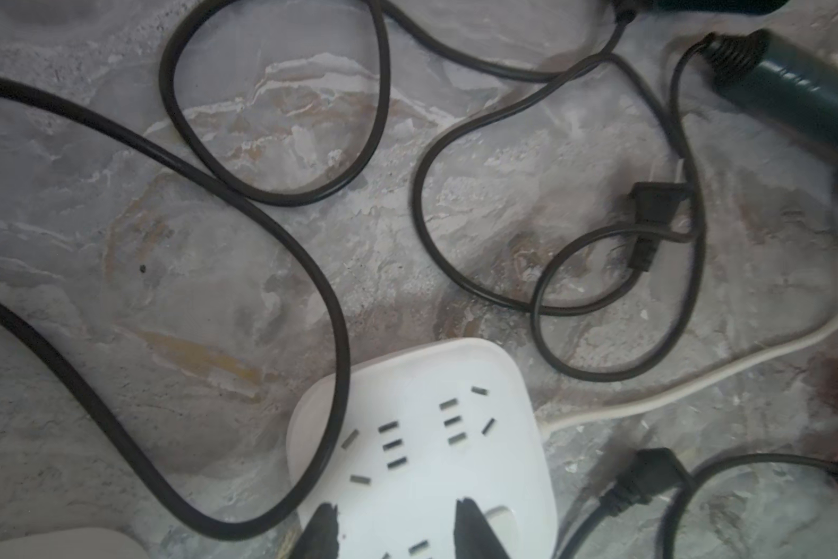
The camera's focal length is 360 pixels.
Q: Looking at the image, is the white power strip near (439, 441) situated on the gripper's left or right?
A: right
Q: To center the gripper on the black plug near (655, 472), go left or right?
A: Should be right.
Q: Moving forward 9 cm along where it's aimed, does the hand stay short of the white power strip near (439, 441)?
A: no
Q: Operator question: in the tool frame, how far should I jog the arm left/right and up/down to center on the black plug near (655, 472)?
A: You'd move 12.5 cm to the right and 5.3 cm down.
